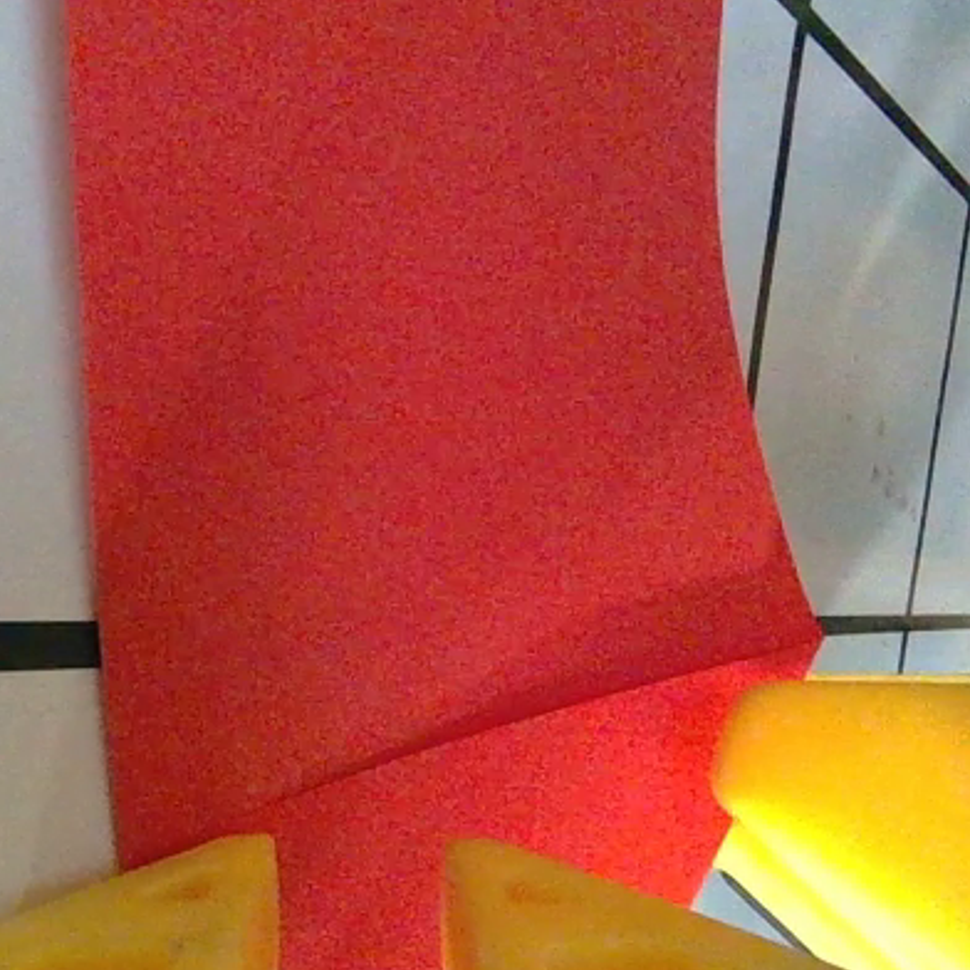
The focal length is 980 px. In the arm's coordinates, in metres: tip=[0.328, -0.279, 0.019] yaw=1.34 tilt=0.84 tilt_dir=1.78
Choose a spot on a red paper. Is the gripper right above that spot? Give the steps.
Red paper: at (431, 486)
Going straight down, the gripper lands at: (301, 857)
Gap right in the picture: about 0.019 m
Gap up in the picture: about 0.036 m
Picture right, in the arm's axes = (cos(yaw), sin(yaw)) = (cos(1.34), sin(1.34)) = (0.229, 0.973)
Picture up, in the arm's axes = (-sin(yaw), cos(yaw)) = (-0.973, 0.229)
Move = gap right * picture right + gap up * picture up = 0.019 * (0.229, 0.973) + 0.036 * (-0.973, 0.229) = (-0.031, 0.027) m
Target = tip + move = (0.328, -0.279) + (-0.031, 0.027) = (0.297, -0.252) m
Length of the move = sqrt((-0.031)^2 + 0.027^2) = 0.041 m
Lined up (within 0.02 m)? 0.041 >= 0.02, so no
